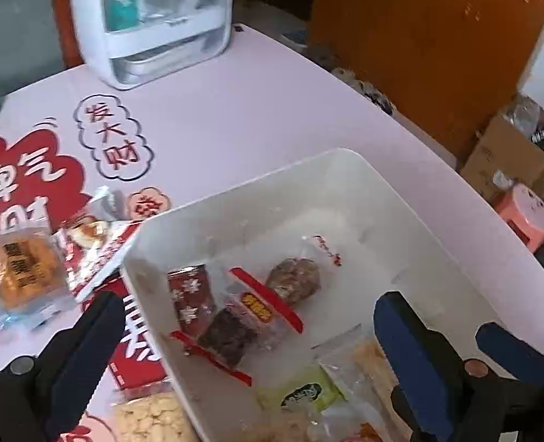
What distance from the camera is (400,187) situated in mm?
453

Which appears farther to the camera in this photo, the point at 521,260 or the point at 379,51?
the point at 379,51

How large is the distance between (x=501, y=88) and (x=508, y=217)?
0.667 metres

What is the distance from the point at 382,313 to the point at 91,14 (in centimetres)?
52.5

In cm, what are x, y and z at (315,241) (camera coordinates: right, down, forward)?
(4.5, 2.1, 35.3)

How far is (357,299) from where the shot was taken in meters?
0.343

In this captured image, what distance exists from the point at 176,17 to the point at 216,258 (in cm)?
39.1

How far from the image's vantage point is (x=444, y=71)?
5.058ft

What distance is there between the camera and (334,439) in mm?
225

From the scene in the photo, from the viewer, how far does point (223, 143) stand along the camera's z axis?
0.459 m

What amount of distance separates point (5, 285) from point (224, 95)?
429 mm

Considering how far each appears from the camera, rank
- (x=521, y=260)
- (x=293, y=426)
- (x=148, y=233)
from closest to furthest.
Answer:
(x=293, y=426), (x=148, y=233), (x=521, y=260)

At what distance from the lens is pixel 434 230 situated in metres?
0.414

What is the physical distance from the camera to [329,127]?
1.680ft

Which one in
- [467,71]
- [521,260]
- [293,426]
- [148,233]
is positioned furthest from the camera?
[467,71]

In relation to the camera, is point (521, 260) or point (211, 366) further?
point (521, 260)

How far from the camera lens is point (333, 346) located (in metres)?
0.291

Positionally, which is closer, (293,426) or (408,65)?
(293,426)

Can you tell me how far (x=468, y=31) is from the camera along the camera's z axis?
1.311 m

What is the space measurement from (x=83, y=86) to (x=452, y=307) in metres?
0.644

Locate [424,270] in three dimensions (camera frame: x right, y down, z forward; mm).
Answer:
(149, 49, 311)

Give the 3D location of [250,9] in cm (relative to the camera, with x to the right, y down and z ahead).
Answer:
(-16.9, -195.7, 276.4)

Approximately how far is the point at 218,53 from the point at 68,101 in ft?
0.978
